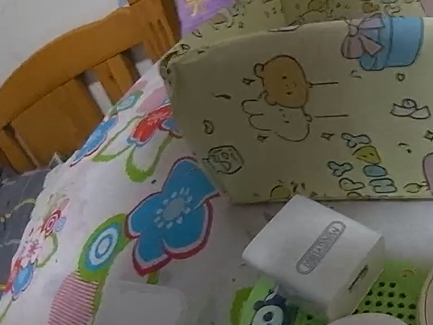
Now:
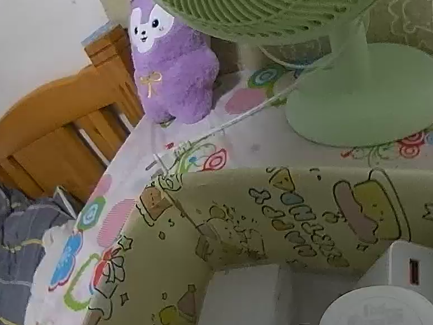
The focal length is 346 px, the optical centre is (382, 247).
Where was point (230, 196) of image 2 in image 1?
out of view
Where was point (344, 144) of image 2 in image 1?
hidden
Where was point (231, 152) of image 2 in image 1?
hidden
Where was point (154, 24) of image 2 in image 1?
out of view
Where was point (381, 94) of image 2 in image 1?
hidden
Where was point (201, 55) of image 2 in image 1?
out of view
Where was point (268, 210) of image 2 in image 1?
out of view
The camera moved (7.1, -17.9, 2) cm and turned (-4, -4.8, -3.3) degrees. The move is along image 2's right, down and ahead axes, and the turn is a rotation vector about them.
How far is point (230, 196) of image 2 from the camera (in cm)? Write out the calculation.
Same point in image 1: out of view, so can't triangulate
Depth ≈ 16.5 cm
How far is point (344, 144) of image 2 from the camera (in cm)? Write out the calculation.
Same point in image 1: hidden, so can't triangulate
Depth ≈ 29.6 cm
